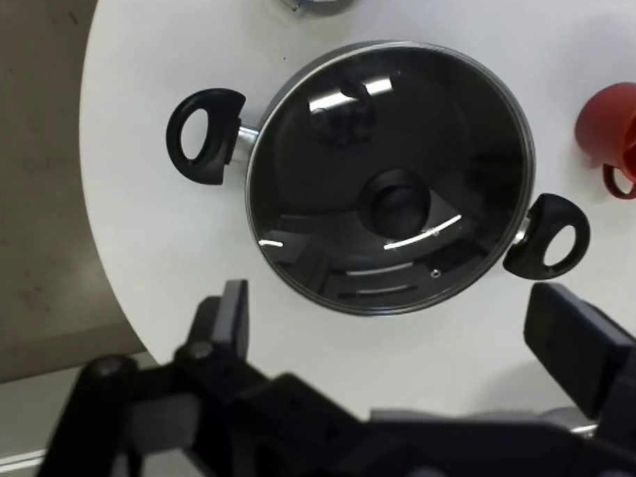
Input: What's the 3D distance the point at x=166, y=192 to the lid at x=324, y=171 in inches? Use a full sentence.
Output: In the real scene, the point at x=166, y=192 and the lid at x=324, y=171 are separated by 7.0 inches, point to point.
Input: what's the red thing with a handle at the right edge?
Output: a red mug
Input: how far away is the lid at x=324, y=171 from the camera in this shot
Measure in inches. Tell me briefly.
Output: The depth of the lid at x=324, y=171 is 20.1 inches.
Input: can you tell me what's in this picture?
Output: a black pot with a glass lid sits on a white table near a red mug, with dark gripper fingers in the foreground.
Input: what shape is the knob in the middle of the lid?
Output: round
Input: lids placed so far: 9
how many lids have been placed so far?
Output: 9 lids have been placed so far.
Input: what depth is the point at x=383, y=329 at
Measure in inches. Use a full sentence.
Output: The distance between the lens and the point at x=383, y=329 is 25.4 inches.
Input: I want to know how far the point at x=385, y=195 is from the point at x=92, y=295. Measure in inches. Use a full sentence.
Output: The vector from the point at x=385, y=195 to the point at x=92, y=295 has a length of 48.3 inches.
